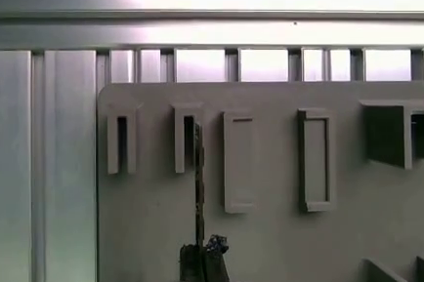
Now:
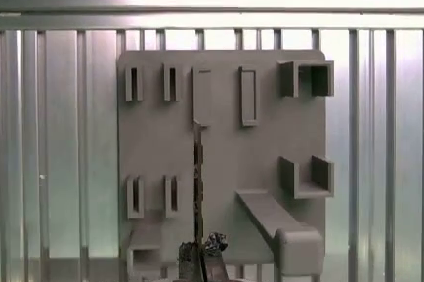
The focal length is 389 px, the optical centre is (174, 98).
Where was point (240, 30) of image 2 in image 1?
[298, 50]
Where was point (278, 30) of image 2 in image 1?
[358, 50]
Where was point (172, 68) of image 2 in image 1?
[188, 116]
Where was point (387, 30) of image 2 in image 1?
out of view
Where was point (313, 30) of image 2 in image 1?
[413, 50]
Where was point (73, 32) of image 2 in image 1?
[25, 53]
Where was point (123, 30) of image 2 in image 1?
[107, 50]
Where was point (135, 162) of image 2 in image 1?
[125, 269]
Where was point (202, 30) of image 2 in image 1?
[236, 50]
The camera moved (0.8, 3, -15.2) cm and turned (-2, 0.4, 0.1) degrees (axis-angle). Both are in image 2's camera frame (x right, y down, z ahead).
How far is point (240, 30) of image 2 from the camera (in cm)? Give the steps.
Same point in image 1: (298, 50)
Lens distortion: small
Without the rotation = (298, 50) rotated by (2, -0.4, -0.1) degrees = (296, 36)
Shift in x = 296 - 240 = 56 px
Pixels from centre = 296 - 174 = 122 px
Depth = (focal length * move right - pixels from centre * move ahead) / shift = (389 * 0.8 - 122 * (-15.2)) / 56 = (311.2 - (-1854.4)) / 56 = 2165.6 / 56 = 38.7 cm
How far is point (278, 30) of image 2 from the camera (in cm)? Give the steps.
Same point in image 1: (358, 50)
Lens distortion: small
Without the rotation = (358, 50) rotated by (2, -0.4, -0.1) degrees = (355, 36)
Shift in x = 355 - 278 = 77 px
Pixels from centre = 355 - 174 = 181 px
Depth = (focal length * move right - pixels from centre * move ahead) / shift = (389 * 0.8 - 181 * (-15.2)) / 77 = (311.2 - (-2751.2)) / 77 = 3062.4 / 77 = 39.8 cm
